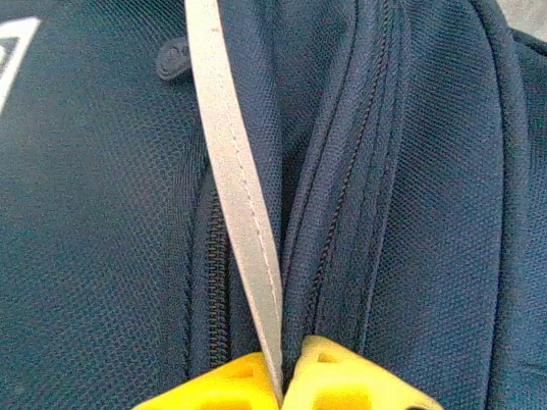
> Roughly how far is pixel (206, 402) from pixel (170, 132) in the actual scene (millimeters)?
85 millimeters.
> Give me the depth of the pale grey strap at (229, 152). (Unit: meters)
0.085 meters.
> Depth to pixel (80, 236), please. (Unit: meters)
0.127 meters.
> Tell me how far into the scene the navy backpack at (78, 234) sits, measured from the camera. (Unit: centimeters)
12.7 centimeters.
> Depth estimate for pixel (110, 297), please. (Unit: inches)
4.7 inches.
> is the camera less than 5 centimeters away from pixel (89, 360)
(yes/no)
No.
